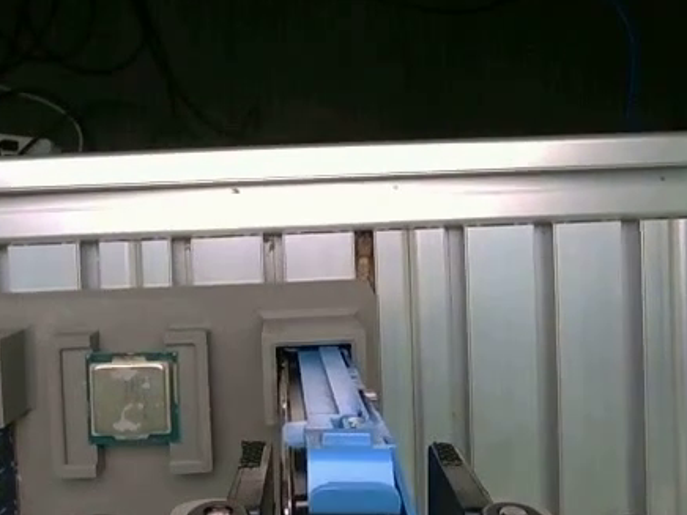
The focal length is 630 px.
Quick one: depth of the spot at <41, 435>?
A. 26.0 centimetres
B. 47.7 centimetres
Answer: A
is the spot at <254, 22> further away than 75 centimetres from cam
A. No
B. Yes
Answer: B
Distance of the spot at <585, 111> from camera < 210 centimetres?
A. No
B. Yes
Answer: B
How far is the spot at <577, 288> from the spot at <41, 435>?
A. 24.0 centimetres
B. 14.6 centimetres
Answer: A
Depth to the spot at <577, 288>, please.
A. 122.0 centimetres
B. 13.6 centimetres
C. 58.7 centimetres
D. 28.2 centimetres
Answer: D
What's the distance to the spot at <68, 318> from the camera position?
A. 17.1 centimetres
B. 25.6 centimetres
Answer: B
